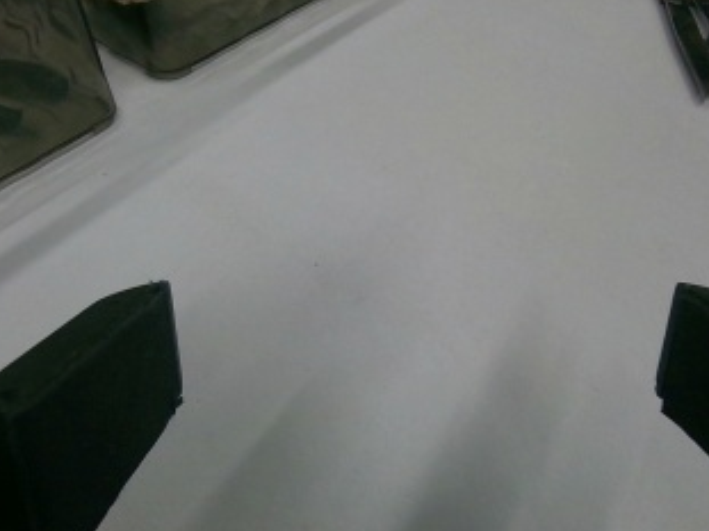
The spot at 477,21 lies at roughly 26.1 cm from the camera.
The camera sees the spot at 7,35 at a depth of 14.2 cm.
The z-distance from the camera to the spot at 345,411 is 13.1 cm.
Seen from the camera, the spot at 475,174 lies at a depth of 19.0 cm.
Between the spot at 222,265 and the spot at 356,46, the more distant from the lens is the spot at 356,46.
